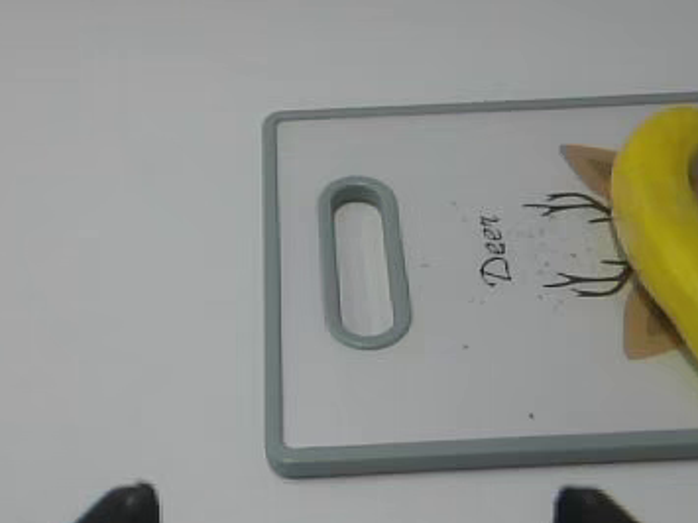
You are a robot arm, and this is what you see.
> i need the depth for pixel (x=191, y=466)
approx. 39.7 centimeters
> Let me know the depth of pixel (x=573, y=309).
approx. 44.6 centimeters
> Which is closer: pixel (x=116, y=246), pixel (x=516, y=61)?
pixel (x=116, y=246)
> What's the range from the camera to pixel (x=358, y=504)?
approx. 38.6 centimeters
